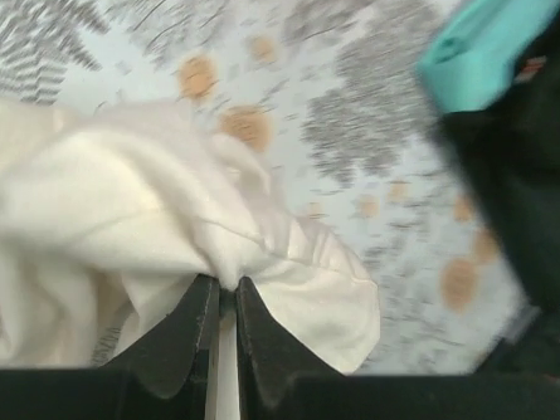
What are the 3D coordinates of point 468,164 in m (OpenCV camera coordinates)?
(0.130, -0.032, 0.358)

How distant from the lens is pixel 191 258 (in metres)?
0.132

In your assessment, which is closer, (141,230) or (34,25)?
(141,230)

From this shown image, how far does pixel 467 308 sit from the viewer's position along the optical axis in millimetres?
377

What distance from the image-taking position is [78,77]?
22.3cm

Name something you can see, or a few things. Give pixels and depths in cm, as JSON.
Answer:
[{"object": "cream t-shirt", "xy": [88, 210], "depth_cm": 12.5}]

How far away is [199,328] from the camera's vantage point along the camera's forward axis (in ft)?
0.324

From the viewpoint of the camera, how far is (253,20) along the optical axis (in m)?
0.277

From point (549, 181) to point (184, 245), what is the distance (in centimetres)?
32.7

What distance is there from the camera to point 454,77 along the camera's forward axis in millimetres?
334

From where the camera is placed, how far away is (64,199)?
123 mm

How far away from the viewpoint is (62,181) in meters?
0.123

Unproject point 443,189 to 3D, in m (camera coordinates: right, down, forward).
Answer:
(0.115, -0.014, 0.363)

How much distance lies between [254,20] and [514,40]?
0.646 ft

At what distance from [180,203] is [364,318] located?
8.1 centimetres

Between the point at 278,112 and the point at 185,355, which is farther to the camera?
the point at 278,112

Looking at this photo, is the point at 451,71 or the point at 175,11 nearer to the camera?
the point at 175,11
